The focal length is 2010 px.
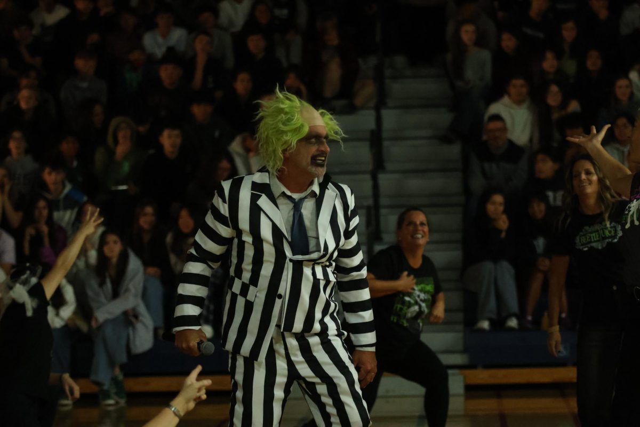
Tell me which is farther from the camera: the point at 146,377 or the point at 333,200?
the point at 146,377

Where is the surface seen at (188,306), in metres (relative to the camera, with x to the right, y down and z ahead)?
(-0.53, 0.37, 8.09)

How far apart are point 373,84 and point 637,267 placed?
40.1ft

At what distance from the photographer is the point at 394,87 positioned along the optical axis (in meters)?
21.5

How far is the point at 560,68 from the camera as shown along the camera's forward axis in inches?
788

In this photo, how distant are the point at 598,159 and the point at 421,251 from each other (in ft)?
9.78

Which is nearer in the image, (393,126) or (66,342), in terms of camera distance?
(66,342)

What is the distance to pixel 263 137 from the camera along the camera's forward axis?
832 centimetres

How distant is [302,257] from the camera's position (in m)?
7.90

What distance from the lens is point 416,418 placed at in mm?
14391

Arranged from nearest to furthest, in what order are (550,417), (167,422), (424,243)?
(167,422) → (424,243) → (550,417)

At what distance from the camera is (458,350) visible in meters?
16.2

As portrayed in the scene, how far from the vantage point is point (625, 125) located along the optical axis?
17.3 meters

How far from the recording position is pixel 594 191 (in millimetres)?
10047

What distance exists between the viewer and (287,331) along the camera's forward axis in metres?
7.87

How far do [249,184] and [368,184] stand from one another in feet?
35.6

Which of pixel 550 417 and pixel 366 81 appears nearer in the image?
pixel 550 417

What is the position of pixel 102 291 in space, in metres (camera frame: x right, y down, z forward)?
(-1.76, 0.63, 16.25)

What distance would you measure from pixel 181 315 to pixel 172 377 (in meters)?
8.59

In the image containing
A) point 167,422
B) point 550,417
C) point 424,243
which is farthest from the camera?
point 550,417

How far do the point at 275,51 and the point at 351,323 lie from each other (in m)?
13.3

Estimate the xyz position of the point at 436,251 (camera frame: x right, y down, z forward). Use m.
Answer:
(1.04, 0.33, 17.83)

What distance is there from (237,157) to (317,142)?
1044 centimetres
